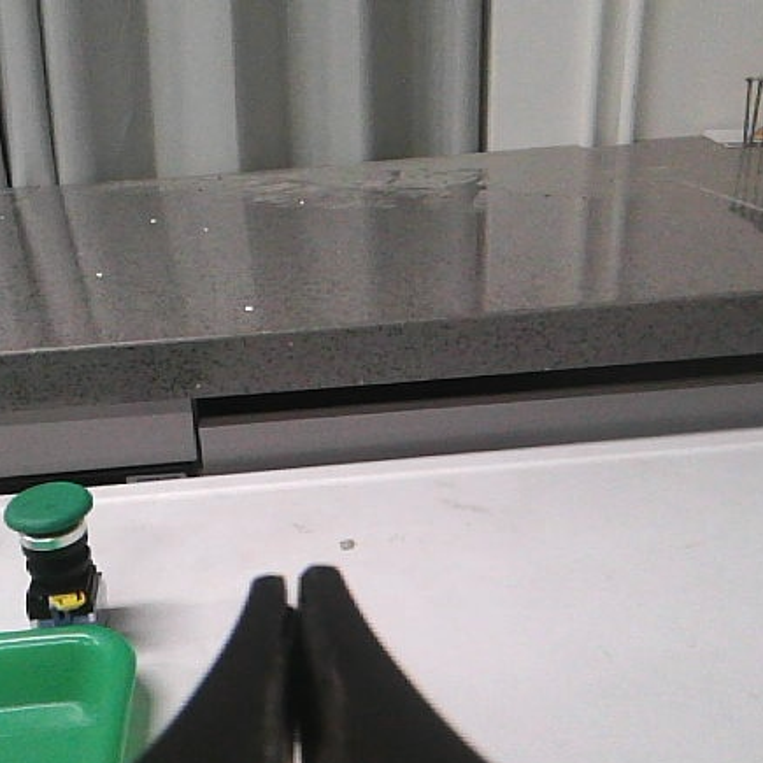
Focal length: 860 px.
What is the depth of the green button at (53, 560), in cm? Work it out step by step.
Actual size ≈ 6.3 cm
Opposite edges: (46, 485), (59, 623)
Size in pixels = √((59 − 46)² + (623 − 485)²) = 139 px
Depth = focal length × actual size / size in pixels = 860 × 6.3 / 139 = 39.0 cm
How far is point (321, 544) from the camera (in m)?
0.484
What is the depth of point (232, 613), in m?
0.433
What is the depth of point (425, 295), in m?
0.567
